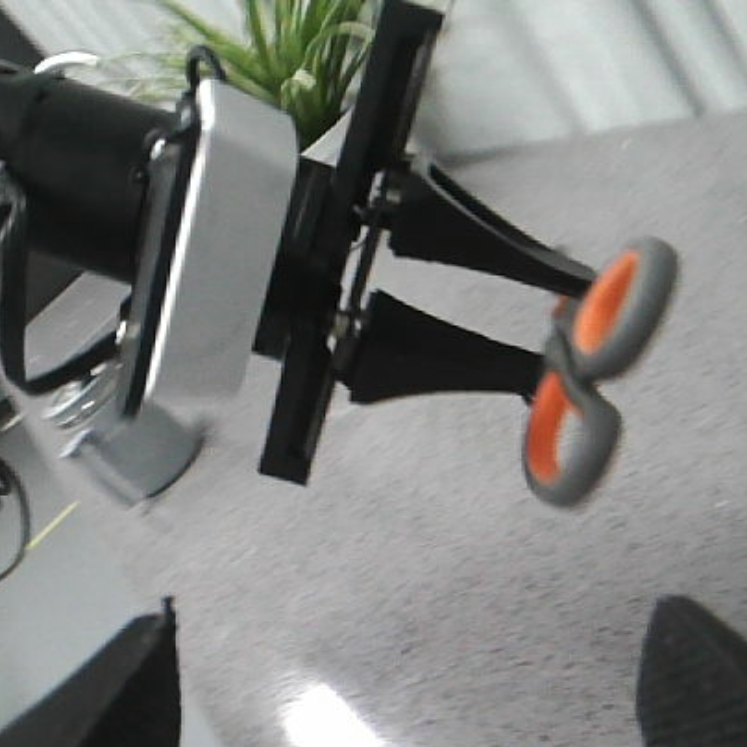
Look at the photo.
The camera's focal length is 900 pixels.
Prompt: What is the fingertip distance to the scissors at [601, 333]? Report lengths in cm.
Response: 11.4

